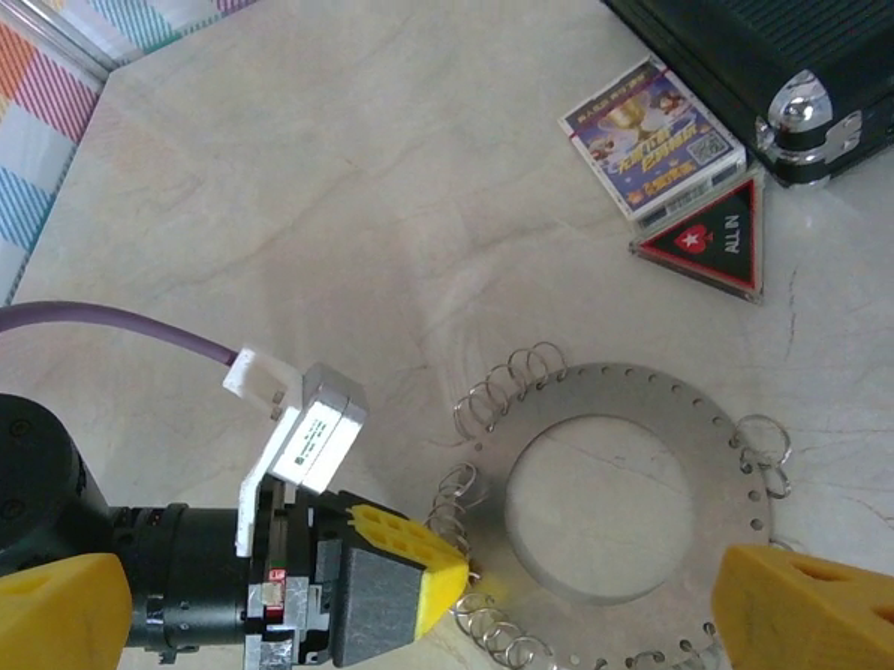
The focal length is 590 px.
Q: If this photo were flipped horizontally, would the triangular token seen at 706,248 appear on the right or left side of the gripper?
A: left
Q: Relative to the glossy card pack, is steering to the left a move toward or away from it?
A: away from
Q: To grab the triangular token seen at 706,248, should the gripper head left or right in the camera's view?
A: right
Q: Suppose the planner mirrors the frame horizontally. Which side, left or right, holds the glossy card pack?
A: left
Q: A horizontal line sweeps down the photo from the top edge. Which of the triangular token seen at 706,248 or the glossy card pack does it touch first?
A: the glossy card pack
